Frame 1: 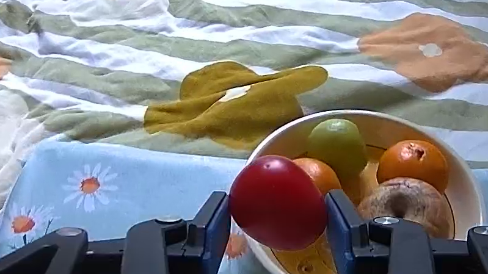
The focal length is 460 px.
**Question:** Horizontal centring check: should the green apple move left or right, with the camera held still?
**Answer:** left

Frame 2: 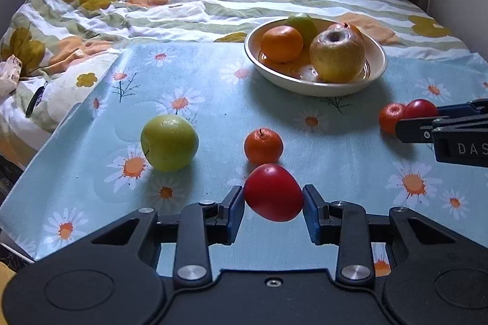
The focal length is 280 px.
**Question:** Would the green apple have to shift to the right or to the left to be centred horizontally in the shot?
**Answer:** right

